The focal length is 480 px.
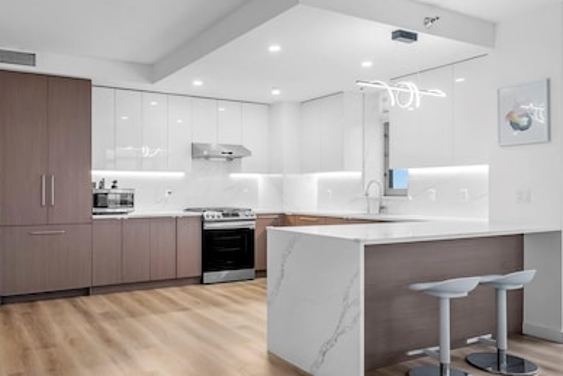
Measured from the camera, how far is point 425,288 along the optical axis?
2.92 meters

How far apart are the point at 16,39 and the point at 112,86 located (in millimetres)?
1359

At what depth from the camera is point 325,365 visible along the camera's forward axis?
2982 mm

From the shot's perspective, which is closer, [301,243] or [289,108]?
[301,243]

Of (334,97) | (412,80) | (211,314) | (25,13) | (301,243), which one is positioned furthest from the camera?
(334,97)

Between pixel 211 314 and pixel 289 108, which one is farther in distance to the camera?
pixel 289 108

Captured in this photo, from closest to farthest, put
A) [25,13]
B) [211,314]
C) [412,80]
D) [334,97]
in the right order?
[25,13], [211,314], [412,80], [334,97]

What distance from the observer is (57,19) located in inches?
155

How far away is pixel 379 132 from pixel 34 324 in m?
4.40

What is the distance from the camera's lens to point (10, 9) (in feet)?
12.0

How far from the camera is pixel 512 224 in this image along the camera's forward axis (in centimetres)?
416

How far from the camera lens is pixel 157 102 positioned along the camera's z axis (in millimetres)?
6056

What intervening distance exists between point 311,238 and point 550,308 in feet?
7.36

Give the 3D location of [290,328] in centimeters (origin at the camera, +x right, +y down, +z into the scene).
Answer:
(5, 94, 327)

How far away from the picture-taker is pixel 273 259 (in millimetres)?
3424

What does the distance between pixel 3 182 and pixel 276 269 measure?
3177 millimetres

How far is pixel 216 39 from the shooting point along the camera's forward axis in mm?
4103

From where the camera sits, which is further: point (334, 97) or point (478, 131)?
point (334, 97)

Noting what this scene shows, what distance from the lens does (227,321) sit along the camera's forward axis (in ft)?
14.1

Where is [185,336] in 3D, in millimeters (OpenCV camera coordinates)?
(-786, 1192, 3832)

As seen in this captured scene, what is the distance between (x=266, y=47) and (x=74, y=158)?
2.56 metres

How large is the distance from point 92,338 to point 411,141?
3787 millimetres

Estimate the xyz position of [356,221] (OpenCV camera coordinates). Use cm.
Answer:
(83, 38, 563)
